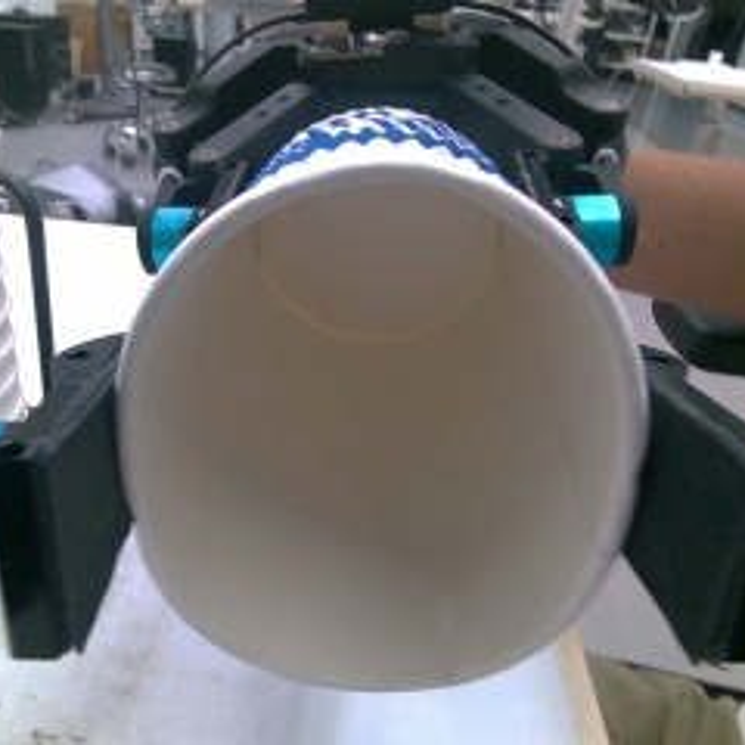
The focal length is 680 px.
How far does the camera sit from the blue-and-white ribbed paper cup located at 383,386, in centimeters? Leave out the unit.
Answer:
14.2
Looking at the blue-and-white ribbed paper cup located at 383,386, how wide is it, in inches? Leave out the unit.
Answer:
2.7
